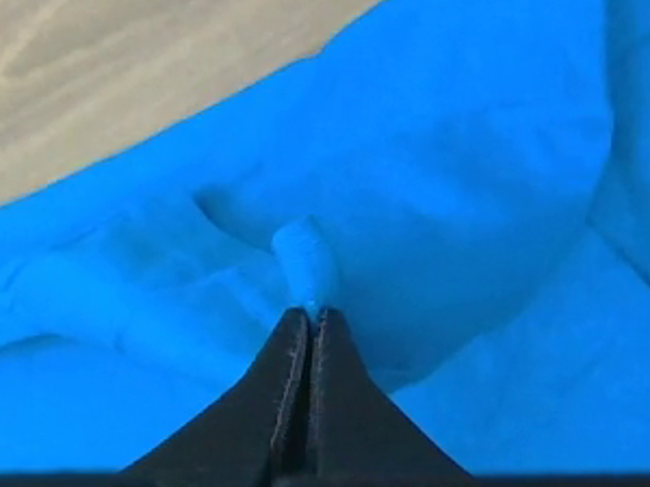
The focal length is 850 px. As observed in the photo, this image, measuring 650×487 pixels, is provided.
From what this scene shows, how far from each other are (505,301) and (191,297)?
98mm

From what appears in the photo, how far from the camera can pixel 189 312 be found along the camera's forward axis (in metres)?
0.26

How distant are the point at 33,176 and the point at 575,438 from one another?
9.33 inches

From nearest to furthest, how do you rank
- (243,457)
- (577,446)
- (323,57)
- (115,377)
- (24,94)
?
(243,457) → (577,446) → (323,57) → (115,377) → (24,94)

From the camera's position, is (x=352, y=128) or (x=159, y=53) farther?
(x=159, y=53)

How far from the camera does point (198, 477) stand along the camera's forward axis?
8.1cm

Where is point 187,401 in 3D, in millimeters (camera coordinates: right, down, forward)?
(-50, 58, 315)

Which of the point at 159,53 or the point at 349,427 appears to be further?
the point at 159,53

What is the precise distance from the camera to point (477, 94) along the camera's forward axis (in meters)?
0.27

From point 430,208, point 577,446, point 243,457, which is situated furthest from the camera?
point 577,446

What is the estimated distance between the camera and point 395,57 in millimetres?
281

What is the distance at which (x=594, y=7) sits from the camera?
0.26m

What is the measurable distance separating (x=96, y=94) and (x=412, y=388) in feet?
0.57

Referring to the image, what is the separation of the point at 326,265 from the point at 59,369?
0.22m

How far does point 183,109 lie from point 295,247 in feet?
0.63

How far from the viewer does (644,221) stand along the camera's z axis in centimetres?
26.4

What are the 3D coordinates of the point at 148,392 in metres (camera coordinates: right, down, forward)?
(-0.067, 0.056, 0.325)

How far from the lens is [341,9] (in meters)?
0.31

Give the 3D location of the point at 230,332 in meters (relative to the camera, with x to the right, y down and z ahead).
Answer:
(-0.027, 0.026, 0.249)

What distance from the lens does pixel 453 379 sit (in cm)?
28.6

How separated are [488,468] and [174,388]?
0.12 meters

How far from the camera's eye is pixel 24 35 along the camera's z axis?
1.176ft

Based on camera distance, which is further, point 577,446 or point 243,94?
point 243,94
